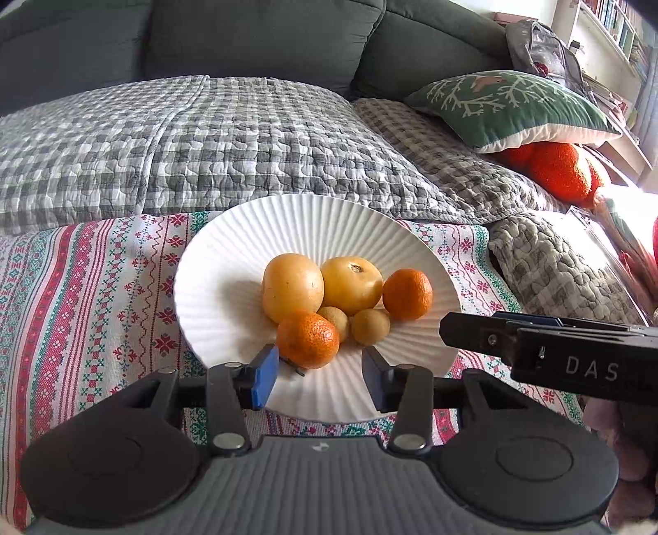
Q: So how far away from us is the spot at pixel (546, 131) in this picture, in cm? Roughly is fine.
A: Estimated at 37 centimetres.
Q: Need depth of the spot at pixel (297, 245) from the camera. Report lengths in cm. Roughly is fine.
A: 27 centimetres, roughly.
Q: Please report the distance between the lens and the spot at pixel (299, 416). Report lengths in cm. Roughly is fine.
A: Roughly 15 centimetres.
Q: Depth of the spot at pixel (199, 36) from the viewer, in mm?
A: Depth: 515 millimetres.
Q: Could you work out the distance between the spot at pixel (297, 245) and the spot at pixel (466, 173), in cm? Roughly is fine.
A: Approximately 29 centimetres.
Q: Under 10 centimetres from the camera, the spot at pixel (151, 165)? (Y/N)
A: N
